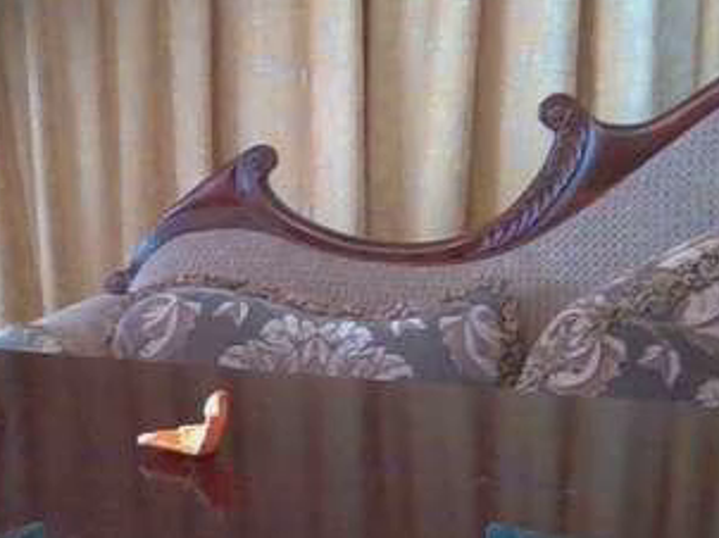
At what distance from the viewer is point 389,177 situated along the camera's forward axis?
234.3cm

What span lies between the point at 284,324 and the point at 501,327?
0.357 meters

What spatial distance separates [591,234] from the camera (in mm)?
1664

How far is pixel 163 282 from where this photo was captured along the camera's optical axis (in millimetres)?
1688

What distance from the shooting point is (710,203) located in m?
1.575

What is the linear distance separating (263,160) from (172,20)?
0.736 m

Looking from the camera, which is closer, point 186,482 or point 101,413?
point 186,482

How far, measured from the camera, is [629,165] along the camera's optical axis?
167.7cm

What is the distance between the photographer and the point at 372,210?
92.73 inches

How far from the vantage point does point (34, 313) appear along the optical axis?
8.578ft

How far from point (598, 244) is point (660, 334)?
0.278 m

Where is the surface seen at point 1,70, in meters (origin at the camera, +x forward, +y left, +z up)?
(2.527, 0.999, 0.559)

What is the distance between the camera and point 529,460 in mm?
459

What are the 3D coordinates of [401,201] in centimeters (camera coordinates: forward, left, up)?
(234.9, -9.6, 16.4)

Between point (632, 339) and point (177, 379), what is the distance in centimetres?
97.5

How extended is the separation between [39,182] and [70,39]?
39.1 cm

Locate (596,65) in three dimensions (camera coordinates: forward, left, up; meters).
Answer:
(2.151, -0.506, 0.440)

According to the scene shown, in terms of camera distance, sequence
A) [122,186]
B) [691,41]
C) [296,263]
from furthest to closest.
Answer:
[122,186] > [691,41] > [296,263]

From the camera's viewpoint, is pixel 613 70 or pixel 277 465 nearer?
pixel 277 465

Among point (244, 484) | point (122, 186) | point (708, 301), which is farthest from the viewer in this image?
point (122, 186)

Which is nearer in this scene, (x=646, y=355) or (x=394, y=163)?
(x=646, y=355)

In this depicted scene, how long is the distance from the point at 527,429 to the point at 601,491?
8.3 cm

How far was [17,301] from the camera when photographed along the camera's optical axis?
2.618 meters
